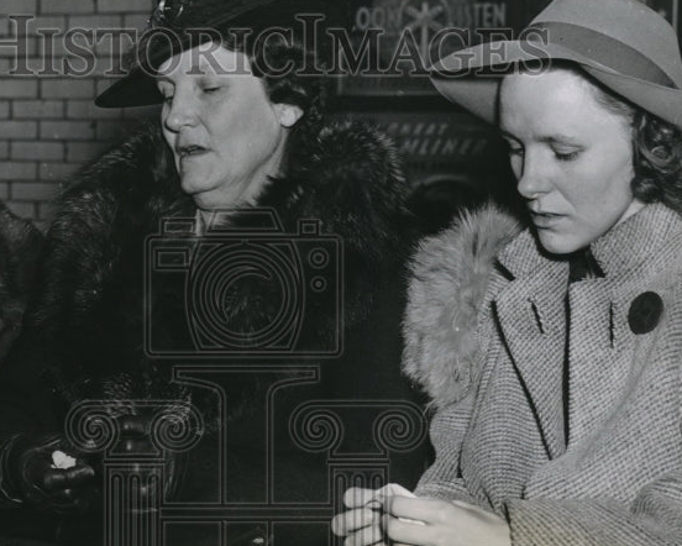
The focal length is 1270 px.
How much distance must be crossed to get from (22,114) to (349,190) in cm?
205

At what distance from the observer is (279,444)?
3265mm

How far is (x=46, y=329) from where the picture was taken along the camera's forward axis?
3415mm

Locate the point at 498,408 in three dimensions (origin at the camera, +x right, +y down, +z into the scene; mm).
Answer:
(379, 327, 3101)

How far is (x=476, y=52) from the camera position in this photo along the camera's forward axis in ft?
10.3

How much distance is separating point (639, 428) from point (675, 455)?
10 cm

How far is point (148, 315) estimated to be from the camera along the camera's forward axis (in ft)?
11.1

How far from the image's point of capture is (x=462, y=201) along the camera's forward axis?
4444mm

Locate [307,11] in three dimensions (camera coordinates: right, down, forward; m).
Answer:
(-0.09, -0.70, 3.44)

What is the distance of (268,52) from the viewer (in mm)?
3417

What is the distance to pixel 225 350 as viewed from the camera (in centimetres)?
331

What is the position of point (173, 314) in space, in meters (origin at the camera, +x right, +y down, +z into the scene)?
(-0.45, 0.11, 3.36)

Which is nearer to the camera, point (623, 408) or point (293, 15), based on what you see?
point (623, 408)

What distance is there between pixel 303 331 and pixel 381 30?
1.81 meters

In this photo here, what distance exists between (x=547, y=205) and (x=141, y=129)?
1.24 m

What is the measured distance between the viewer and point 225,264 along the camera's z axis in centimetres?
335

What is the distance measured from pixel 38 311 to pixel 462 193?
5.71 feet

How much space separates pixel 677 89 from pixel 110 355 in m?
1.57

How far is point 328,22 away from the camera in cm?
347
